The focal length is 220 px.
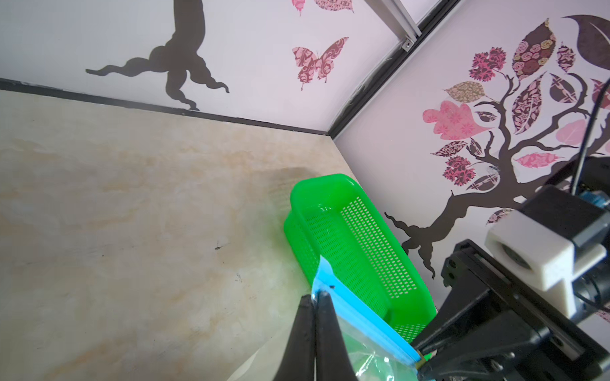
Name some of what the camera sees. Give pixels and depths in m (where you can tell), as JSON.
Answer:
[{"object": "zipper", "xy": [363, 318], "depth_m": 0.119}, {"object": "green mesh basket", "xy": [352, 232]}]

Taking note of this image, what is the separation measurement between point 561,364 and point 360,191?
44.7cm

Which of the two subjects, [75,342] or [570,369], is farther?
[75,342]

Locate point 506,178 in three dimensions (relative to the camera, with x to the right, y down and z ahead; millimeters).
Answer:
(557, -32, 590)

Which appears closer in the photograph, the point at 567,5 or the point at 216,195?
the point at 216,195

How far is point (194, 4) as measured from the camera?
386mm

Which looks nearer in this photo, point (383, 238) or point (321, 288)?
point (321, 288)

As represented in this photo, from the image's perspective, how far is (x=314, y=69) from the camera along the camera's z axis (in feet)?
2.12

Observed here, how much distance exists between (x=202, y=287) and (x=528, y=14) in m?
0.93

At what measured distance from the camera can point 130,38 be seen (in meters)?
0.38

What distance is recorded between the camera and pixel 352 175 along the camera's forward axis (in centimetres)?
82.3

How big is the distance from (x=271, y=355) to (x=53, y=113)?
0.47 metres

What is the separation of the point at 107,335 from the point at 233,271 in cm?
15.5

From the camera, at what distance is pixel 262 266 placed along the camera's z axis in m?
0.41

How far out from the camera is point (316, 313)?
81 millimetres

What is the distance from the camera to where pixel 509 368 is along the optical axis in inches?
6.60

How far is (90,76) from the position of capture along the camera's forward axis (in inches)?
15.43

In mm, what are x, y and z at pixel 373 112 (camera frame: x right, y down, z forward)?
(261, -276, 816)
